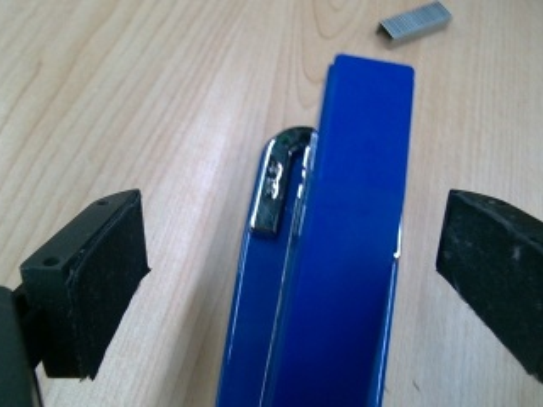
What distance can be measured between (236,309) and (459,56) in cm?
16.4

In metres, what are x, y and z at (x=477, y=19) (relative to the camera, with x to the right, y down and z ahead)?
(0.108, -0.097, 0.198)

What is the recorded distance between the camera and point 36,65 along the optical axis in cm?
17.2

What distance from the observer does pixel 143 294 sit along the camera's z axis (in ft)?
0.440

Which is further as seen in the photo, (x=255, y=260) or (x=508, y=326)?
(x=255, y=260)

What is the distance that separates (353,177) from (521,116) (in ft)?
0.414

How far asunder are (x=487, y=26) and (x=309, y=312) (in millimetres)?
189

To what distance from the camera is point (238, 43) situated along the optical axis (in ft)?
0.601

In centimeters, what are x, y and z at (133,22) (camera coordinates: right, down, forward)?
(-7.1, -9.3, 18.5)

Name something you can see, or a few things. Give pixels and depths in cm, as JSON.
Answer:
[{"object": "blue stapler", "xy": [336, 255], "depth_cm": 9.4}]

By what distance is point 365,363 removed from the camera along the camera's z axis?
90mm

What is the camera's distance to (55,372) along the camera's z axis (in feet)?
0.221

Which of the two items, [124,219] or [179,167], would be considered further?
[179,167]

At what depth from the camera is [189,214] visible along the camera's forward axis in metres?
0.147

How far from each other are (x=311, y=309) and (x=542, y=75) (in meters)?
0.177

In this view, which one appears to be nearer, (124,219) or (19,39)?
(124,219)

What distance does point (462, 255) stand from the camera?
91 mm

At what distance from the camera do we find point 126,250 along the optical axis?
0.085 meters
